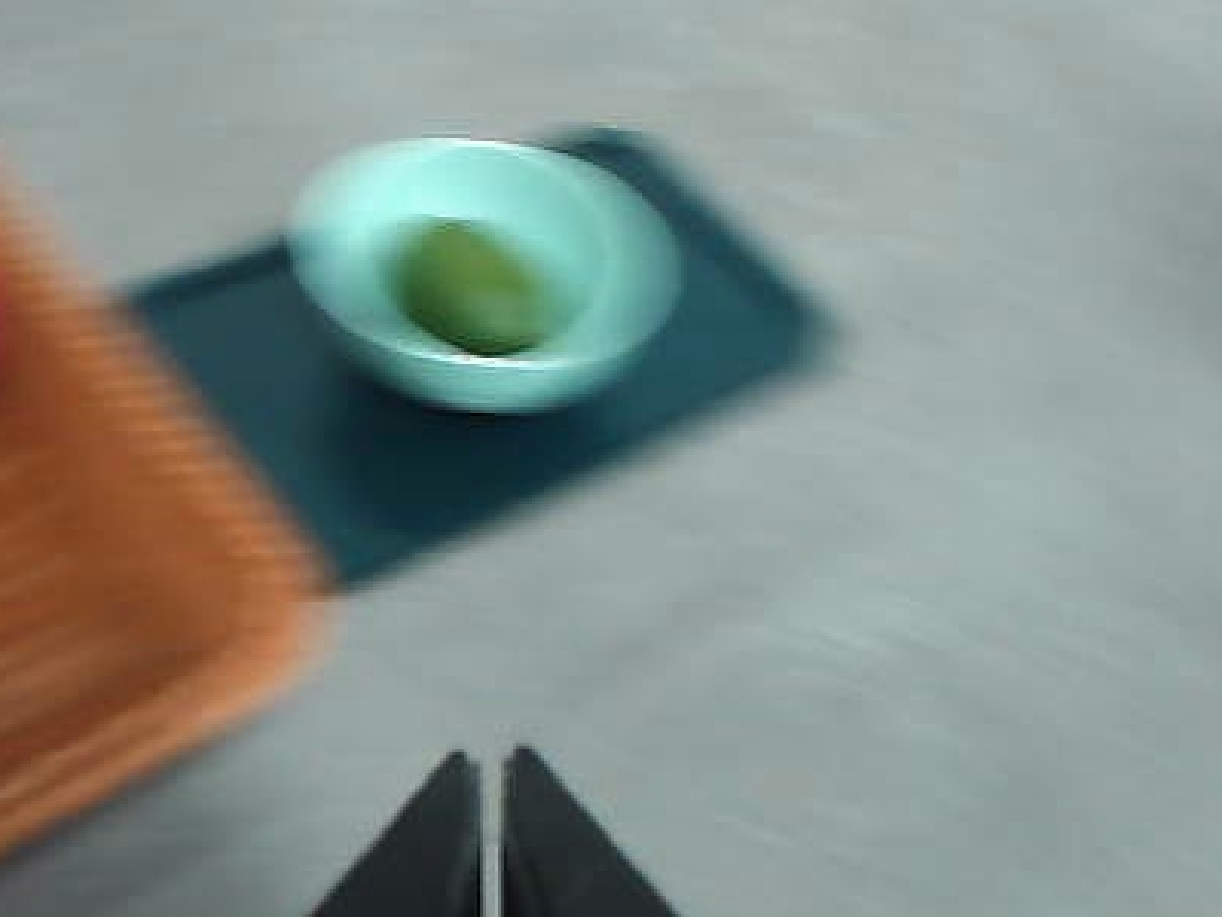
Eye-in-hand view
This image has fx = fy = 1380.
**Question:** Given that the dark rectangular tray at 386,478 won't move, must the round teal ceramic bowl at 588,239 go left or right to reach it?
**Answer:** Left.

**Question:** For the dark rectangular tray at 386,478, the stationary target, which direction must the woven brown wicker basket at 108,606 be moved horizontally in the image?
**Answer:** Right.

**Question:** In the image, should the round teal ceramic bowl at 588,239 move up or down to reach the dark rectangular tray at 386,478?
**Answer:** Down.

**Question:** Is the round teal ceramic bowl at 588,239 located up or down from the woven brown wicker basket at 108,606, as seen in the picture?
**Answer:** Up.

